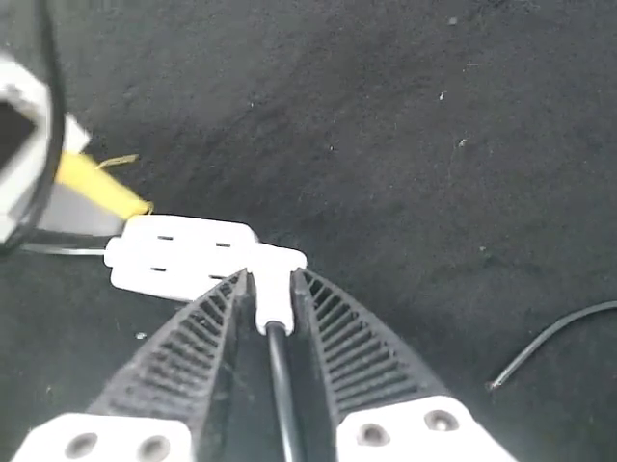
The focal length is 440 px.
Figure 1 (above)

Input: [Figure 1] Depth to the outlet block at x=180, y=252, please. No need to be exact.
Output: approx. 161 mm
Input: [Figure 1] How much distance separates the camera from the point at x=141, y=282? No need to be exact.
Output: approx. 159 mm
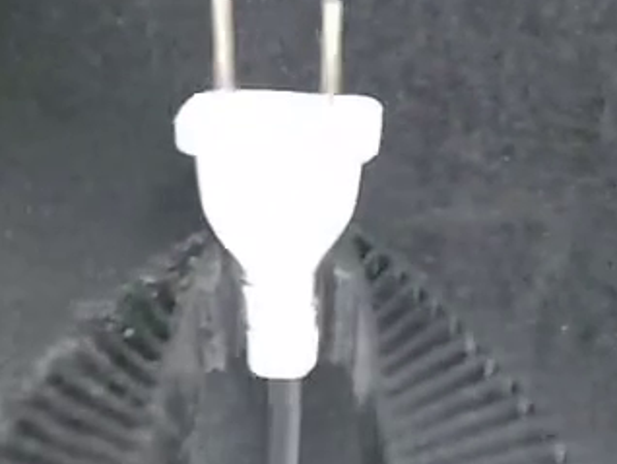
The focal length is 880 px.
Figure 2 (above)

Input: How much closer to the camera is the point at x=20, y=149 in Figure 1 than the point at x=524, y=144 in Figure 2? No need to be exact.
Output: 27 mm
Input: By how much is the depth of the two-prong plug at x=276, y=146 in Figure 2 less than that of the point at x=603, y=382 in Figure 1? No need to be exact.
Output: 49 mm
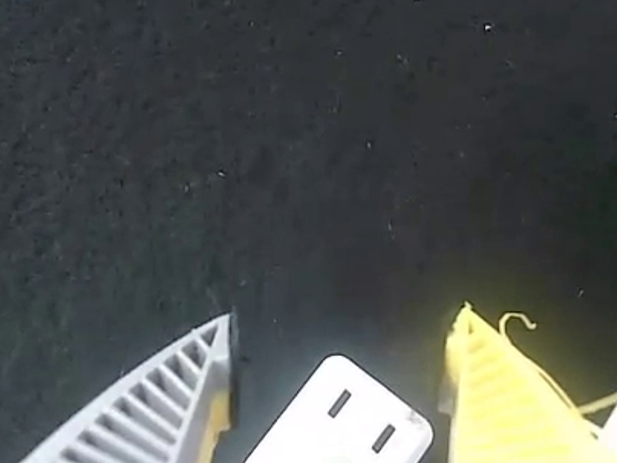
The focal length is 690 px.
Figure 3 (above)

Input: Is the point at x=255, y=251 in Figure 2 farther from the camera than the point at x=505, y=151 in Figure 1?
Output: no
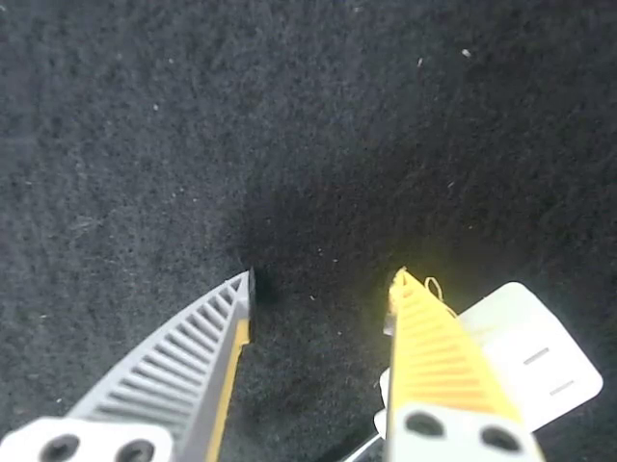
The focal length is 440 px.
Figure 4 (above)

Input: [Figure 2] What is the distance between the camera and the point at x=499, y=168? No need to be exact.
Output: approx. 144 mm
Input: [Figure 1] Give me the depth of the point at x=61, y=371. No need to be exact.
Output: approx. 171 mm
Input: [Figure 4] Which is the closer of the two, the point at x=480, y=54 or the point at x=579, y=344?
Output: the point at x=480, y=54
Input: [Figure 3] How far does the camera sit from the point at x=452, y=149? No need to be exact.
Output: approx. 198 mm
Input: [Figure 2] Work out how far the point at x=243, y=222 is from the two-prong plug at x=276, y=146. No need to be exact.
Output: approx. 12 mm
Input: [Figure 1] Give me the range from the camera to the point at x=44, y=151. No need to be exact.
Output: approx. 120 mm
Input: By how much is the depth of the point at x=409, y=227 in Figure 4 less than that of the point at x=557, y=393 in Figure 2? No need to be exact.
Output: 38 mm
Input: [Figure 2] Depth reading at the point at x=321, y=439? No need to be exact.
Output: approx. 157 mm
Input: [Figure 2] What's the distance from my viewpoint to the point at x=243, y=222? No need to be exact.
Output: approx. 114 mm
